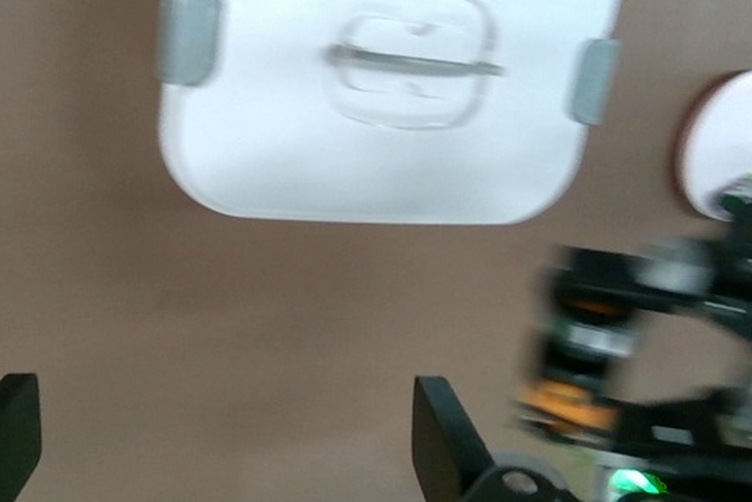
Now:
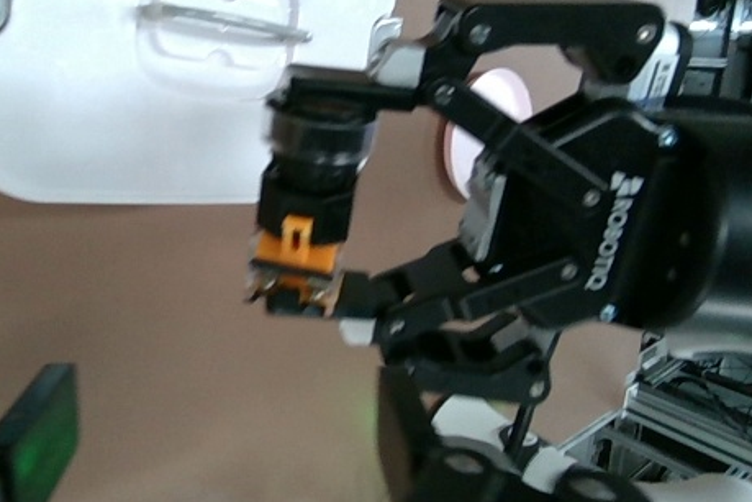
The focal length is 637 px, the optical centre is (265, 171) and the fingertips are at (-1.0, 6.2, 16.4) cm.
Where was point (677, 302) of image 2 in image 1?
out of view
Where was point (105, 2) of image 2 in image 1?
[300, 46]
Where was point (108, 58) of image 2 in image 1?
[301, 95]
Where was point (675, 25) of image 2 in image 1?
out of view
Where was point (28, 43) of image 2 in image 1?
[232, 86]
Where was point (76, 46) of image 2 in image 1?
[272, 87]
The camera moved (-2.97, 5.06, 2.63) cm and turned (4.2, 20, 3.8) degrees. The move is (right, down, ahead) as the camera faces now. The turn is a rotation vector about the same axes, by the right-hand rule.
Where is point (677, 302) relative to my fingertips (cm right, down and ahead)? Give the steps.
Match in image 1: out of view, so can't triangulate
Depth ≈ 19.2 cm
Right of the camera ≈ 12.6 cm
Down from the camera ≈ 4.0 cm
Offset = (right, down, depth) − fingertips = (12.6, 4.0, 19.2) − (-1.0, 6.2, 16.4) = (13.6, -2.2, 2.8) cm
Would closing now pinch that exact spot? no
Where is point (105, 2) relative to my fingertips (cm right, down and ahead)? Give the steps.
Match in image 1: (300, 46)
Lens distortion: small
Corrected for the turn = (300, 46) rotated by (-4.2, -20, -3.8) degrees = (66, 95)
Disparity in y = 95 − 2 = 93 px
Pixels from centre = 95 − 171 = -76 px
Depth = (focal length × move down − pixels from centre × move ahead) / disparity = (637 × 5.06 − (-76) × 2.63) / 93 = (3223.22 − (-199.88)) / 93 = 3423.1 / 93 = 36.8 cm
Right of the camera = (x − centre x) × depth / focal length = (105 − 265) × 36.8 / 637 = -9.2 cm
Down from the camera = (y − centre y) × depth / focal length = (2 − 171) × 36.8 / 637 = -9.8 cm
Offset = (right, down, depth) − fingertips = (-9.2, -9.8, 36.8) − (-1.0, 6.2, 16.4) = (-8.2, -16.0, 20.4) cm
Would closing now pinch that exact spot? no
